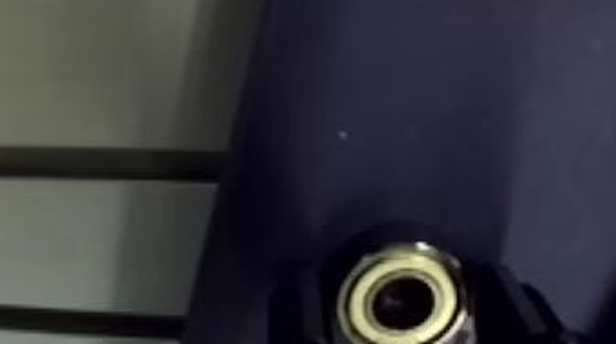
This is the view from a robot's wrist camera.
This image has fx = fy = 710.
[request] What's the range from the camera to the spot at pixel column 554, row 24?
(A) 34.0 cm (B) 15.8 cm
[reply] B
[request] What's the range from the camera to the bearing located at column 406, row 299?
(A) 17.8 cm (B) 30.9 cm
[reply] A
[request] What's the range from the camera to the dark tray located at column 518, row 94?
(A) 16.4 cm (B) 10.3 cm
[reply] A
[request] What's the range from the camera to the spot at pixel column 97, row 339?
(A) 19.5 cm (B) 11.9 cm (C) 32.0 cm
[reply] A
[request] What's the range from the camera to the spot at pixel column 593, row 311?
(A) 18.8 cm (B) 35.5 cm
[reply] A
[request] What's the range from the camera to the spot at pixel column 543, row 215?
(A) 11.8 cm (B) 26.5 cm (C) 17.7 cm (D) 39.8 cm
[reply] C
